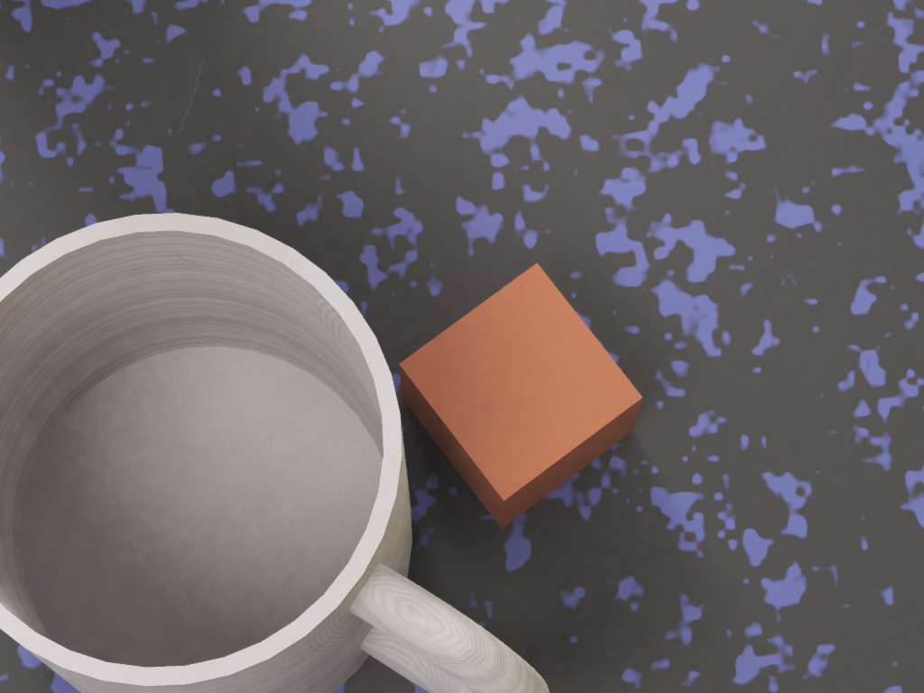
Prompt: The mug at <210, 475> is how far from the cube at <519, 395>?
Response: 67 mm

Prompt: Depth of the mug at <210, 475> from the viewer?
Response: 561 mm

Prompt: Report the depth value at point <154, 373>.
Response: 566 mm

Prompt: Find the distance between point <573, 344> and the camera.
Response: 538 mm

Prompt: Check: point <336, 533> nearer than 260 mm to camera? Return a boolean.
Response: false

